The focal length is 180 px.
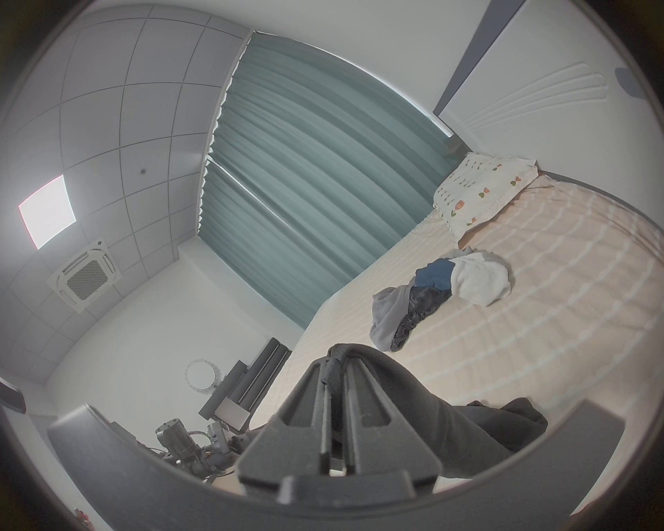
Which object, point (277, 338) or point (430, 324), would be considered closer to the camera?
point (430, 324)

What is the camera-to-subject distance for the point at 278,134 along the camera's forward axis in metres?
1.51

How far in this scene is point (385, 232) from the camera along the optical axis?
1692 mm

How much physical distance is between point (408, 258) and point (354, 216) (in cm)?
89.6

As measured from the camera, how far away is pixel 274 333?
2.88m

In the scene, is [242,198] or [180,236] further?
[180,236]

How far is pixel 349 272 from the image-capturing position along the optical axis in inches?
83.05

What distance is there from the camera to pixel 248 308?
2.86m

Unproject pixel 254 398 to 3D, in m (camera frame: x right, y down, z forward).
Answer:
(-1.137, 1.954, 2.155)

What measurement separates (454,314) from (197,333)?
3383 millimetres

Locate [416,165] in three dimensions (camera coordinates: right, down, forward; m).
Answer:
(0.702, -0.828, 1.277)

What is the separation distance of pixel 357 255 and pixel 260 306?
6.656ft

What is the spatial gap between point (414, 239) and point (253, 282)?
2.73 meters

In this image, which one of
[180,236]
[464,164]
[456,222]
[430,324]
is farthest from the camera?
[180,236]

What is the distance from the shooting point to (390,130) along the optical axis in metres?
1.20

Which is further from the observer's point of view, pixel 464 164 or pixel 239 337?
pixel 239 337

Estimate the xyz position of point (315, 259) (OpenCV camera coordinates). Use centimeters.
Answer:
(-18.8, -7.8, 219.3)

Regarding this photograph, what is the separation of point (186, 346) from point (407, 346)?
3.23 metres

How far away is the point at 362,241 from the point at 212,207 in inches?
92.47

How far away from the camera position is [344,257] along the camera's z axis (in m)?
2.02

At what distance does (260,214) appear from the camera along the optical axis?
2.14 m

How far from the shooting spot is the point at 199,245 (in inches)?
114.27

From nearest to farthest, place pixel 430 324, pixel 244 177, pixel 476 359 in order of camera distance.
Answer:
pixel 476 359 → pixel 430 324 → pixel 244 177
